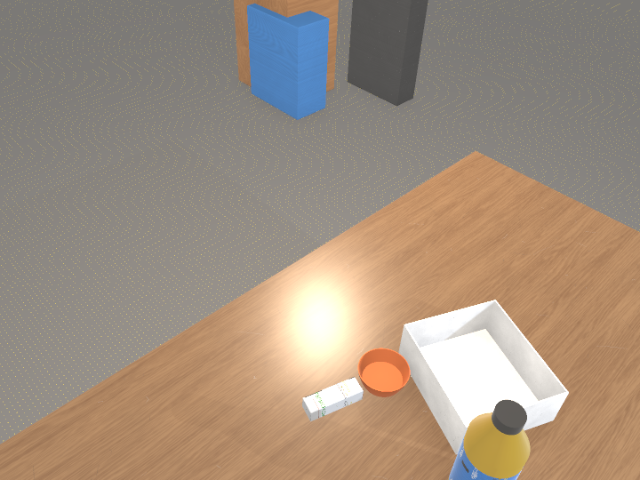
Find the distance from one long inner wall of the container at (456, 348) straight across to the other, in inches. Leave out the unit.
5
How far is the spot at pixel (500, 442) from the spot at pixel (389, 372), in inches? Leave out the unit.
9
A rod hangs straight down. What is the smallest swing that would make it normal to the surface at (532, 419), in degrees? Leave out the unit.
90
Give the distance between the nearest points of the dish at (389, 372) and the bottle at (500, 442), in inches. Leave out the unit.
4
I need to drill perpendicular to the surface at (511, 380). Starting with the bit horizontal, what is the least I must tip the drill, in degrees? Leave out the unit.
90
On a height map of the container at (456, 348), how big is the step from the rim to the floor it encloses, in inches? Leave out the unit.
2
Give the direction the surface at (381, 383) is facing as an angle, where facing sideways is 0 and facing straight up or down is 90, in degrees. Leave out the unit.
90
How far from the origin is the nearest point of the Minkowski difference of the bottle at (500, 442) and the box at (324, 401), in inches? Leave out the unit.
5
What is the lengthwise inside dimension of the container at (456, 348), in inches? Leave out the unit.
6
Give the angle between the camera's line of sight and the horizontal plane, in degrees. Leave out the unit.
41
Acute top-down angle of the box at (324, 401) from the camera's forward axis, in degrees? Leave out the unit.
62
